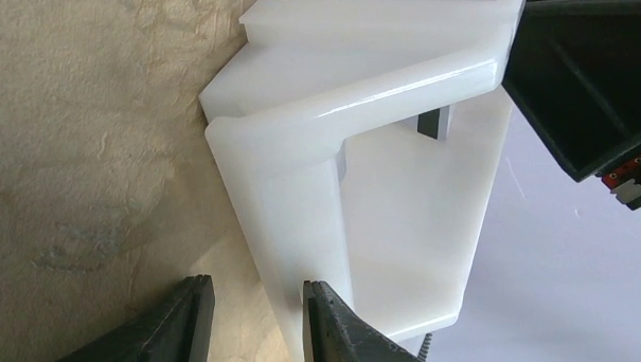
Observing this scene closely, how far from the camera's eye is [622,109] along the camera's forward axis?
0.553 ft

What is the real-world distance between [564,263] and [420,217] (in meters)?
0.484

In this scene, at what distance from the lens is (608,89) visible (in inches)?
6.70

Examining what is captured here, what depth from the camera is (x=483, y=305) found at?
694mm

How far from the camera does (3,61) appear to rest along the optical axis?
3.16 inches

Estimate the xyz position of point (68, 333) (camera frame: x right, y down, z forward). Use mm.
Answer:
(-61, 37, 103)

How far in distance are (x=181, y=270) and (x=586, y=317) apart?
646 mm

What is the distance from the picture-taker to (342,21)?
0.438 ft

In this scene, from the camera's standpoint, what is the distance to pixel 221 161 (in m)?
0.123

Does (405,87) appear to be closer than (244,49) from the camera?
Yes

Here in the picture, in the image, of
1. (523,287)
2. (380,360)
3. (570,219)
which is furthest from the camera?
(523,287)

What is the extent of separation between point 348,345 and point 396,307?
0.353 feet

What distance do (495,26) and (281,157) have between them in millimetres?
63

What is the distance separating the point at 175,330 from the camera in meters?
0.094

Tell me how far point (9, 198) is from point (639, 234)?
648 mm

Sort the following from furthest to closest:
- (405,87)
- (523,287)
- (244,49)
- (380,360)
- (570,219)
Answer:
(523,287)
(570,219)
(244,49)
(405,87)
(380,360)

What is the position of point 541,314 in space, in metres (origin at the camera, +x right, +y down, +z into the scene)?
(0.310, 0.189, 0.653)

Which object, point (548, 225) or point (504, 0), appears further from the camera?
point (548, 225)

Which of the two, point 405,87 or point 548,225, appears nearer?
point 405,87

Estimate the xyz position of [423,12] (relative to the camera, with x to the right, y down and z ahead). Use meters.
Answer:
(0.027, -0.045, 0.128)

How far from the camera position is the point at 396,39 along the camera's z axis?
0.416 feet

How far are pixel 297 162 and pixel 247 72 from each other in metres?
0.035

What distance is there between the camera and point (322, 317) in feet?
0.344
